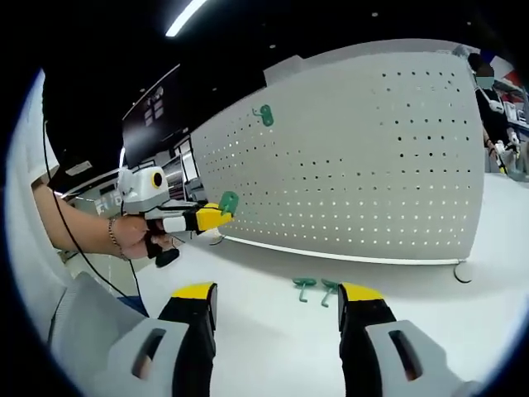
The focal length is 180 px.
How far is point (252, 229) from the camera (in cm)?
47.9
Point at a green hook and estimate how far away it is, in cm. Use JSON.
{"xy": [228, 201], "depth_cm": 23.6}
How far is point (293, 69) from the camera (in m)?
2.27
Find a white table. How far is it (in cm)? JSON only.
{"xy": [264, 331], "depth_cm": 21.7}
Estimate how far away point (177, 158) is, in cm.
76.1
